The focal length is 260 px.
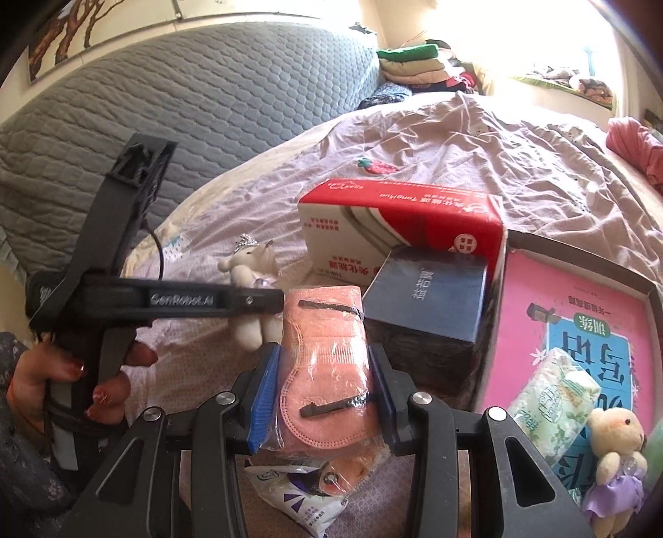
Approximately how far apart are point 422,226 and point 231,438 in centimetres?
17.1

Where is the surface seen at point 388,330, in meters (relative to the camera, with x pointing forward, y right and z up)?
(0.142, 0.035, -0.027)

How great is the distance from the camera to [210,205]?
45.8 cm

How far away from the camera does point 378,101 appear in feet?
3.394

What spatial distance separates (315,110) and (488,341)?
1.049m

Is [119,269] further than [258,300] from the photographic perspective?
No

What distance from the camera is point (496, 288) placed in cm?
16.1

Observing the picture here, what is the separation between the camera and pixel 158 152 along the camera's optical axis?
0.105 metres

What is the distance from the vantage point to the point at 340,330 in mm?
119

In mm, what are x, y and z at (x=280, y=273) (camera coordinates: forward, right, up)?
(278, -51, 10)

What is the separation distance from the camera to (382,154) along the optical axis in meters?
0.461

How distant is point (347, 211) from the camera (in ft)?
0.658

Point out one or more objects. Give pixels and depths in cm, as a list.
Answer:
- pink mask pack [325, 356]: 10.7 cm

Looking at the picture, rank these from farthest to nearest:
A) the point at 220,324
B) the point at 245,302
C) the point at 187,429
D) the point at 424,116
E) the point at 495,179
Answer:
1. the point at 424,116
2. the point at 495,179
3. the point at 220,324
4. the point at 245,302
5. the point at 187,429

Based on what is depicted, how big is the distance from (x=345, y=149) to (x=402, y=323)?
19.28 inches

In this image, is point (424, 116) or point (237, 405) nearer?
point (237, 405)

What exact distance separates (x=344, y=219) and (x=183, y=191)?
0.535 m

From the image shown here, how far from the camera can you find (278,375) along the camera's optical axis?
0.103m
